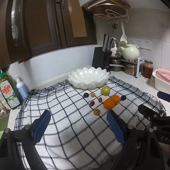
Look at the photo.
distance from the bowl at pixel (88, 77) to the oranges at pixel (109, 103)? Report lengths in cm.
about 34.8 cm
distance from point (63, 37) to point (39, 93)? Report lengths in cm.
about 49.7 cm
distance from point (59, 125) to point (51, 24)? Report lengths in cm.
about 78.6 cm
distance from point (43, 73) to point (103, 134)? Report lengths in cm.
about 54.1 cm
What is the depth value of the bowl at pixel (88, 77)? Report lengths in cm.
about 62.5 cm
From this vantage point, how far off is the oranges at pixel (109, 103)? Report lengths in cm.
about 31.3 cm
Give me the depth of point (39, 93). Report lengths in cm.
about 47.5 cm
